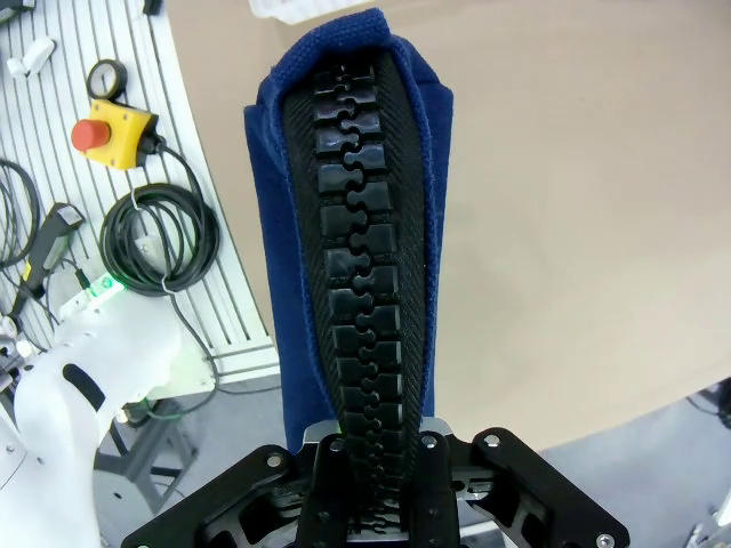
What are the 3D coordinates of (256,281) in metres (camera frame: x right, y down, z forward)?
(-0.102, -0.001, 0.379)

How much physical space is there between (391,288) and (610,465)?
2134 mm

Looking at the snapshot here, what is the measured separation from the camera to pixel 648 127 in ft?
1.015

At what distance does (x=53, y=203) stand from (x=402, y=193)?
0.640 metres

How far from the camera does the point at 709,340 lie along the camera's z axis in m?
0.385

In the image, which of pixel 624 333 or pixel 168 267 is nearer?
pixel 624 333

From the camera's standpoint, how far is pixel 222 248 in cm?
50.7

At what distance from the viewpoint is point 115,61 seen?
413mm

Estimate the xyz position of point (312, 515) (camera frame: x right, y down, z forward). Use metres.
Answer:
(-0.012, 0.050, 0.079)

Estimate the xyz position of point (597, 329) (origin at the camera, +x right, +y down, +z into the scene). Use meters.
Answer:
(0.241, 0.049, 0.384)

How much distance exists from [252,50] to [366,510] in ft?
1.131

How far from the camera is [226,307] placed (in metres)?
0.534

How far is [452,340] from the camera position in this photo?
0.393 metres

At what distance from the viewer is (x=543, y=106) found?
0.313 m

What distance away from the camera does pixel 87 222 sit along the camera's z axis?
1.629 feet

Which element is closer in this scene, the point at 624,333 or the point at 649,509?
the point at 624,333

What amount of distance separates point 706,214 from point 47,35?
2.924ft

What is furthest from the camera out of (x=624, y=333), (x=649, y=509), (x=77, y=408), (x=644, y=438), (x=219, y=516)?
(x=649, y=509)

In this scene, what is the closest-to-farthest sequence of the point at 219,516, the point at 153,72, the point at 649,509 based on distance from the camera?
1. the point at 219,516
2. the point at 153,72
3. the point at 649,509

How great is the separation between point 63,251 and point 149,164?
0.650 ft

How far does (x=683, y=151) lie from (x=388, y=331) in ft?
1.366

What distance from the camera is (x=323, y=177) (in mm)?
69

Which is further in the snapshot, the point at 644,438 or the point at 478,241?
the point at 644,438
